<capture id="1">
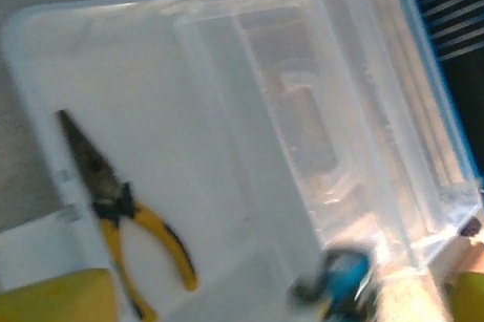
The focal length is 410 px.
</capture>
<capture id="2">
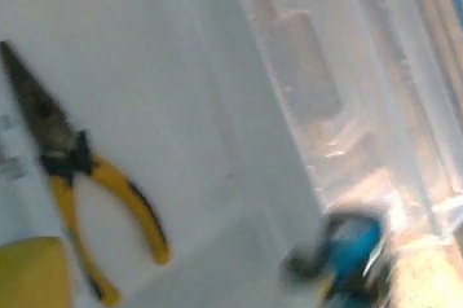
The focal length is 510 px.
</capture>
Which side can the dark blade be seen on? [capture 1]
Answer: left
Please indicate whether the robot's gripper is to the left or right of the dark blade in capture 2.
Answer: right
